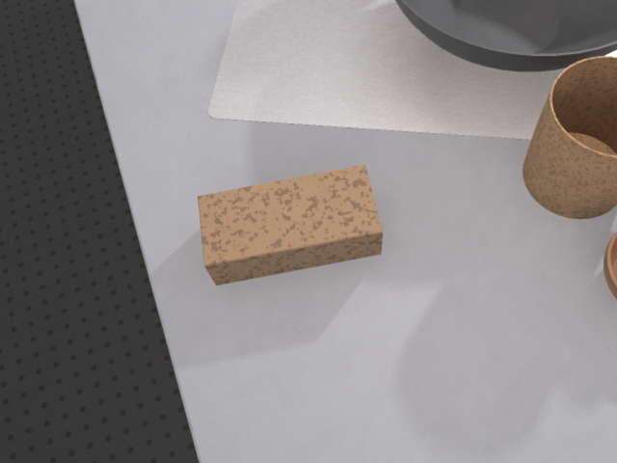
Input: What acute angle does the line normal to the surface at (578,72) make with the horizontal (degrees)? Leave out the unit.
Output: 0
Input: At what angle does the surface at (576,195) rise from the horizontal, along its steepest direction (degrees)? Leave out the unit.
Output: 87
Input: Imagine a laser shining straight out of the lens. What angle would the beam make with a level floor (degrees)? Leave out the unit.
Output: 63
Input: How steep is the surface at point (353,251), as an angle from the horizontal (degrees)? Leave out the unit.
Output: 90
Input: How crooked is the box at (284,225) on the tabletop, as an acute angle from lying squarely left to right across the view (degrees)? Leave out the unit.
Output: 10
